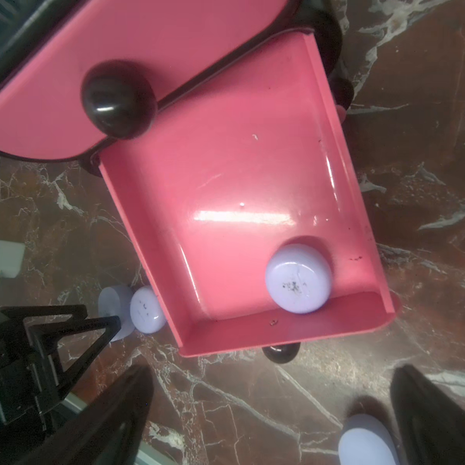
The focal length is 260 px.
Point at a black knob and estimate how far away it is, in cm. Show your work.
Position in the image: (119, 102)
Edges: (90, 120), (146, 80)
Size in pixels = √((146 - 90)² + (120 - 80)²) = 69 px
Physical size ≈ 2.9 cm
Distance from the camera = focal length · physical size / size in pixels = 260 · 2.9 / 69 = 10.9 cm
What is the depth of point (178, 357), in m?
0.296
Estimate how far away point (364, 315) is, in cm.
16.8
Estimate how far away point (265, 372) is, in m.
0.253
